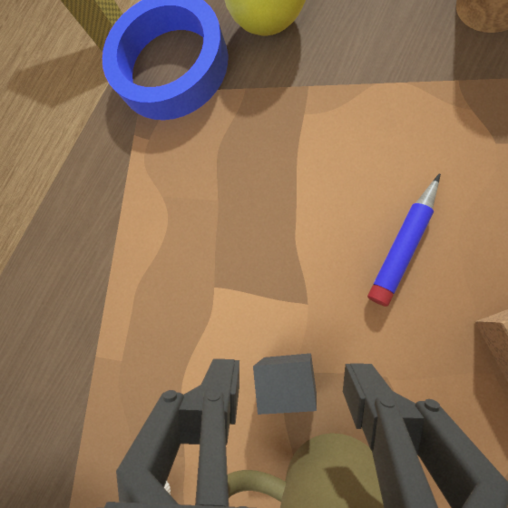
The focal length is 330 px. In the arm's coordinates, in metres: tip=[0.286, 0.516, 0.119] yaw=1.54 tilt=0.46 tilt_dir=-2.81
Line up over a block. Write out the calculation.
Block: at (285, 384)
Going straight down, the gripper lands at: (300, 353)
Gap right in the image ≈ -0.007 m
Gap up in the image ≈ -0.013 m
Image right, in the arm's axes = (cos(yaw), sin(yaw)) = (cos(1.54), sin(1.54)) = (0.031, 1.000)
Image up, in the arm's axes = (-sin(yaw), cos(yaw)) = (-1.000, 0.031)
Move = gap right × image right + gap up × image up = -0.007 × (0.031, 1.000) + (-0.013) × (-1.000, 0.031) = (0.013, -0.007) m
New position = tip + move = (0.286, 0.516) + (0.013, -0.007) = (0.299, 0.509) m
Distance to move = √(0.013² + (-0.007)²) = 0.015 m
Lined up to begin with (within 0.02 m)? 0.015 < 0.02, so yes
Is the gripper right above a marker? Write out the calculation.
Marker: at (404, 247)
Going straight down, the gripper lands at: (300, 353)
Gap right in the image ≈ 0.066 m
Gap up in the image ≈ 0.071 m
Image right, in the arm's axes = (cos(yaw), sin(yaw)) = (cos(1.54), sin(1.54)) = (0.031, 1.000)
Image up, in the arm's axes = (-sin(yaw), cos(yaw)) = (-1.000, 0.031)
Move = gap right × image right + gap up × image up = 0.066 × (0.031, 1.000) + 0.071 × (-1.000, 0.031) = (-0.069, 0.068) m
New position = tip + move = (0.286, 0.516) + (-0.069, 0.068) = (0.217, 0.584) m
Distance to move = √((-0.069)² + 0.068²) = 0.097 m
Lined up (within 0.02 m)? 0.097 ≥ 0.02, so no
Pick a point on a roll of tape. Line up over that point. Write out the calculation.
Roll of tape: at (147, 29)
Going straight down, the gripper lands at: (300, 353)
Gap right in the image ≈ -0.135 m
Gap up in the image ≈ 0.268 m
Image right, in the arm's axes = (cos(yaw), sin(yaw)) = (cos(1.54), sin(1.54)) = (0.031, 1.000)
Image up, in the arm's axes = (-sin(yaw), cos(yaw)) = (-1.000, 0.031)
Move = gap right × image right + gap up × image up = -0.135 × (0.031, 1.000) + 0.268 × (-1.000, 0.031) = (-0.272, -0.127) m
New position = tip + move = (0.286, 0.516) + (-0.272, -0.127) = (0.014, 0.389) m
Distance to move = √((-0.272)² + (-0.127)²) = 0.300 m
Lined up to begin with (within 0.02 m)? 0.300 ≥ 0.02, so no
